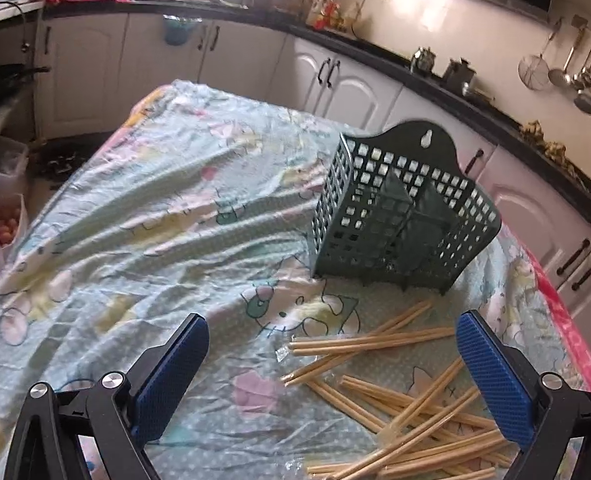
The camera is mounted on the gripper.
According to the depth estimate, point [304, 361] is 22.2 centimeters from the camera.
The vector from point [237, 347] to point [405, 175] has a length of 23.6 centimeters.
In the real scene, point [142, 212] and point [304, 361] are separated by 21.3 centimeters, point to point.
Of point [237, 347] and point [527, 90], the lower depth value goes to point [237, 347].
